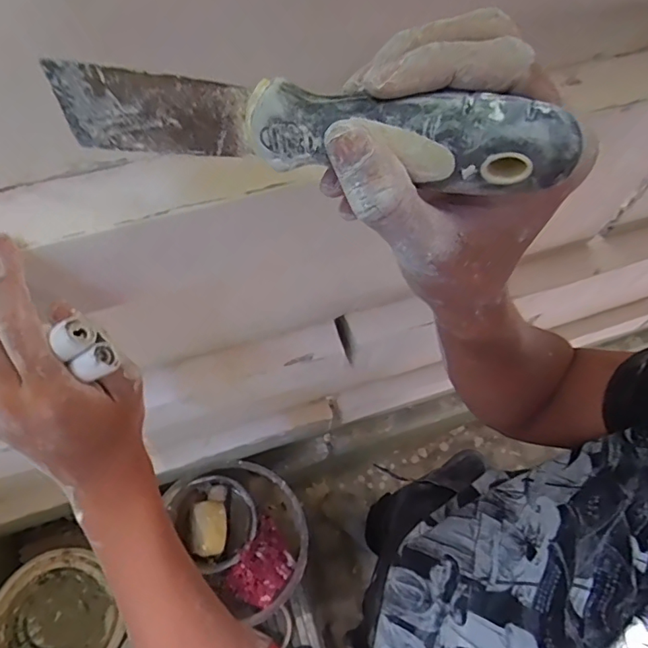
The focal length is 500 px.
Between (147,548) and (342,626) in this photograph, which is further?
(342,626)

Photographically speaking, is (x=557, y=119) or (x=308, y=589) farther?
(x=308, y=589)

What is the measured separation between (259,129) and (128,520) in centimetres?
25.5

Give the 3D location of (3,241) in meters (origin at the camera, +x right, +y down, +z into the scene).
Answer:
(-0.157, -0.040, 0.246)

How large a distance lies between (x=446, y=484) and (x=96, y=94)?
0.515m

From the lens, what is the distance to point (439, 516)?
0.501 metres

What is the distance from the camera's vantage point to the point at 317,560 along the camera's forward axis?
137.9 cm

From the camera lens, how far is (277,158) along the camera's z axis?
0.603 feet

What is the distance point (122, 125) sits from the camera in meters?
0.203

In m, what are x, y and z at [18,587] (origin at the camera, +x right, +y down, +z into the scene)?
(-0.430, 0.372, 0.707)

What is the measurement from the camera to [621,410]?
332mm

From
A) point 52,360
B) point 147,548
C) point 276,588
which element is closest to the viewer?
point 52,360

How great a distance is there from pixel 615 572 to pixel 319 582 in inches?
48.17

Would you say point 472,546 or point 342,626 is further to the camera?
point 342,626

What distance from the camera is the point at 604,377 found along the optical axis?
0.357 metres

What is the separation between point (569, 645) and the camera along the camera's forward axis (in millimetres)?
285

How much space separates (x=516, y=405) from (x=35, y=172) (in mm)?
344

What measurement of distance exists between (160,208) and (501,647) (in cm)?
36.6

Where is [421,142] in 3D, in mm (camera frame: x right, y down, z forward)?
(31, -57, 158)

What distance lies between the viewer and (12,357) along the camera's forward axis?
0.247 meters

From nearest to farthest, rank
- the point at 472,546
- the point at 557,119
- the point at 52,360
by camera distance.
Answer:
1. the point at 557,119
2. the point at 52,360
3. the point at 472,546

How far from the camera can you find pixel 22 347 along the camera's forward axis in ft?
0.808

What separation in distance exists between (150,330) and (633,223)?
0.556m
